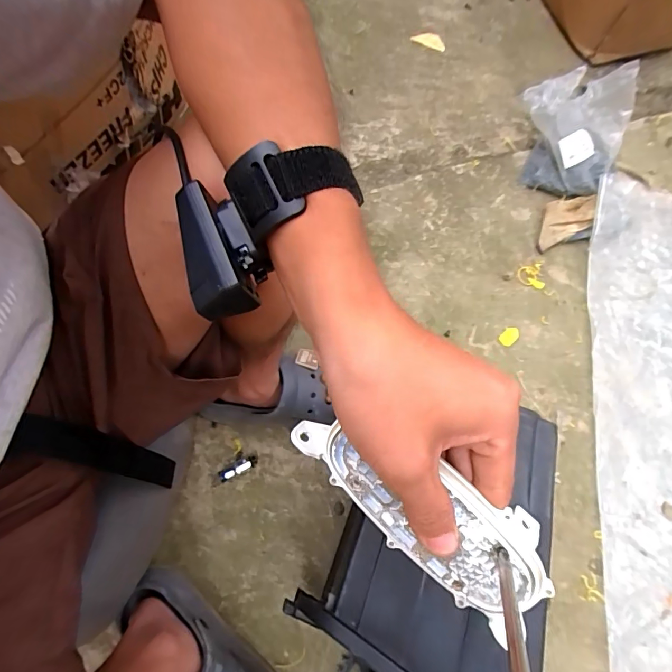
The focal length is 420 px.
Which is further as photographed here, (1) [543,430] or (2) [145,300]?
(1) [543,430]

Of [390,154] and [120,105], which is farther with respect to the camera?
[390,154]

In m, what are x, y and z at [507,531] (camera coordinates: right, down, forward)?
(0.082, 0.093, 0.201)

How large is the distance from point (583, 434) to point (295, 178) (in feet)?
2.117

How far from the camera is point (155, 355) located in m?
0.363

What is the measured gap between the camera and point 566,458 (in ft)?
2.089

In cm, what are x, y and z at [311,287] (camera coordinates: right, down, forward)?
(-1.0, -2.0, 17.6)

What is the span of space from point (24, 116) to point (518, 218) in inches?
29.76

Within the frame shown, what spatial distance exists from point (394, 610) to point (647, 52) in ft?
3.815

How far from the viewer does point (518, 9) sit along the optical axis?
0.938 m

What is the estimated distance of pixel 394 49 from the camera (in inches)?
34.99

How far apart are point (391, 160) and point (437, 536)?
29.06 inches

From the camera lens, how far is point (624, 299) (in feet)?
2.367

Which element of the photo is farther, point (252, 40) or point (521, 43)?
point (521, 43)

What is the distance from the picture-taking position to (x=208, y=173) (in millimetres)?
248

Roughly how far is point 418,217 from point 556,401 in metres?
0.390

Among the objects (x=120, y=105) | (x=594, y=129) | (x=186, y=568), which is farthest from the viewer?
(x=594, y=129)

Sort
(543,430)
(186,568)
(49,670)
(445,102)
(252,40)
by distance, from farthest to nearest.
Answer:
(445,102) → (186,568) → (543,430) → (49,670) → (252,40)

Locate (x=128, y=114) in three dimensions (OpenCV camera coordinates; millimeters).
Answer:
(-315, -335, 640)

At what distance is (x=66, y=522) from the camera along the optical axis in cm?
36.5

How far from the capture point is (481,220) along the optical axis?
0.766 meters

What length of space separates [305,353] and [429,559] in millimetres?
418

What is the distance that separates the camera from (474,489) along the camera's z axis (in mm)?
208
